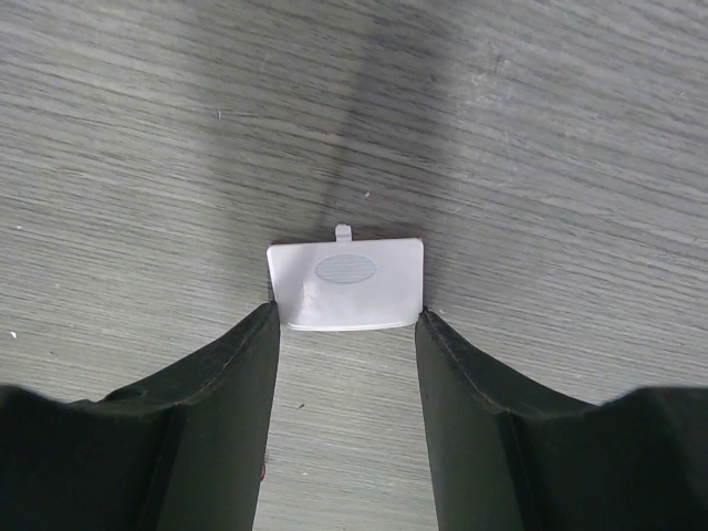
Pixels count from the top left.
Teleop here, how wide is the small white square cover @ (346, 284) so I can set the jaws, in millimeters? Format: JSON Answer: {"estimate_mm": 49}
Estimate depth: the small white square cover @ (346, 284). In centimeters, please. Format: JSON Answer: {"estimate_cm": 14.1}
